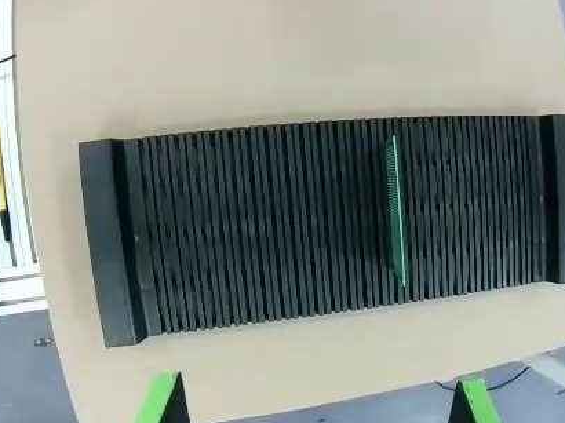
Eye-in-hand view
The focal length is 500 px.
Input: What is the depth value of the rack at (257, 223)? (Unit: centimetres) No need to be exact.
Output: 44 centimetres
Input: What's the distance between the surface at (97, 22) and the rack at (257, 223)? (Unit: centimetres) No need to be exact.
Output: 25 centimetres
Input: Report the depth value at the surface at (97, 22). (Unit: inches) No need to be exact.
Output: 17 inches
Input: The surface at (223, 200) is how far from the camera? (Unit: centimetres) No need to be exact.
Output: 43 centimetres
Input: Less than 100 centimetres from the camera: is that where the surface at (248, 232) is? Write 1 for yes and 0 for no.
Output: 1
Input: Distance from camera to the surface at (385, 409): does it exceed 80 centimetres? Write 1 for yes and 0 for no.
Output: 1
